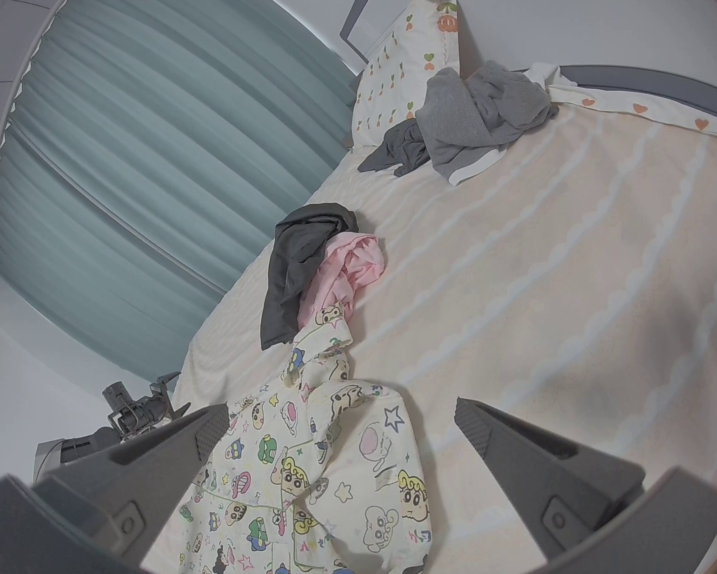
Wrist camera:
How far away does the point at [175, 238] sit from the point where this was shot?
1.337 meters.
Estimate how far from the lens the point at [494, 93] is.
0.304 meters.
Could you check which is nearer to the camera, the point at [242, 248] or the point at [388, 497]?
The point at [388, 497].
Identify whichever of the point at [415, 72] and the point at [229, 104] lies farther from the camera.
The point at [229, 104].
